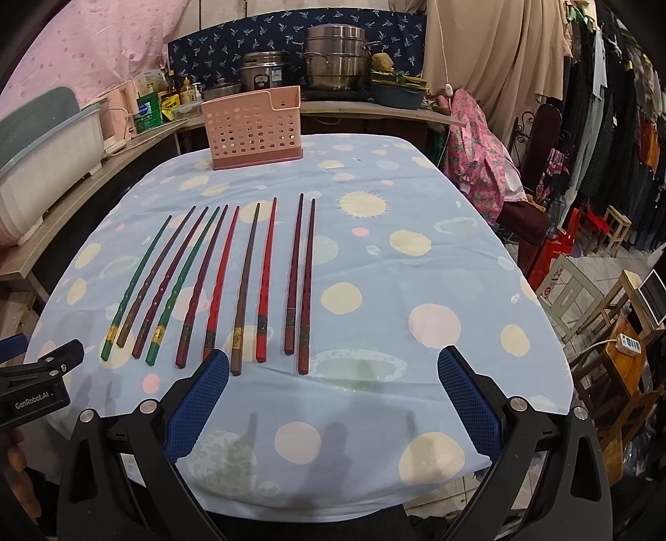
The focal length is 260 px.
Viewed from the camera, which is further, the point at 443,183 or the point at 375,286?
the point at 443,183

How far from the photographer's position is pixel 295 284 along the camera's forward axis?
0.238 meters

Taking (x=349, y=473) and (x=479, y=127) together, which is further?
(x=479, y=127)

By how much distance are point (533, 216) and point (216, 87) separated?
5.103 feet

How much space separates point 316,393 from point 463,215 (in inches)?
12.02

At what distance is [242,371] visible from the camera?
179 mm

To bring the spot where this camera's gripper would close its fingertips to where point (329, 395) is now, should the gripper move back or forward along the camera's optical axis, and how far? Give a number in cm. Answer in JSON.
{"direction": "forward", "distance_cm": 3.9}

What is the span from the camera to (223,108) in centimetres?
36.4

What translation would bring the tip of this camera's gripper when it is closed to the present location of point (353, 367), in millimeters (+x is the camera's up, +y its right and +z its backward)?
(-28, 13, -54)

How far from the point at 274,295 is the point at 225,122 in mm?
376

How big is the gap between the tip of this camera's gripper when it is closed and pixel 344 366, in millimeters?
62

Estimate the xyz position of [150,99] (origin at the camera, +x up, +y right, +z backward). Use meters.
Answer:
(0.724, -0.735, -0.635)

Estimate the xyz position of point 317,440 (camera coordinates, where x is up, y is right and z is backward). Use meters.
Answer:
(-0.105, -0.011, -0.145)

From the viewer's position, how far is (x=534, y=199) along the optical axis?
40.39 inches

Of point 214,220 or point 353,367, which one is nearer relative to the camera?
point 353,367

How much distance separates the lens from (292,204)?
0.338 meters

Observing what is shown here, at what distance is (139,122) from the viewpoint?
665 mm

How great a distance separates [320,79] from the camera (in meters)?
0.849

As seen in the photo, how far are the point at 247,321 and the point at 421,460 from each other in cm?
17.4

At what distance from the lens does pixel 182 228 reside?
31.0cm

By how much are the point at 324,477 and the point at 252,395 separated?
0.253 feet

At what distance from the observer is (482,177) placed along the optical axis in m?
0.915

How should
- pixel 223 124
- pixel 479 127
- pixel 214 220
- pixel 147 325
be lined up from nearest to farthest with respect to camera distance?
pixel 147 325 → pixel 214 220 → pixel 223 124 → pixel 479 127

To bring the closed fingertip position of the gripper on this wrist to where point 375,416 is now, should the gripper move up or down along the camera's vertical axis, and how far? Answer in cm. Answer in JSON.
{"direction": "down", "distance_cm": 5.6}

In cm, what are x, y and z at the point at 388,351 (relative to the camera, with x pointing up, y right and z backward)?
(-5.5, 4.2, -19.2)

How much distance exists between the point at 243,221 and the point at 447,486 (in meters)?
0.347

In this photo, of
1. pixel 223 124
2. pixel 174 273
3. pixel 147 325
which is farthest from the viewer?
pixel 223 124
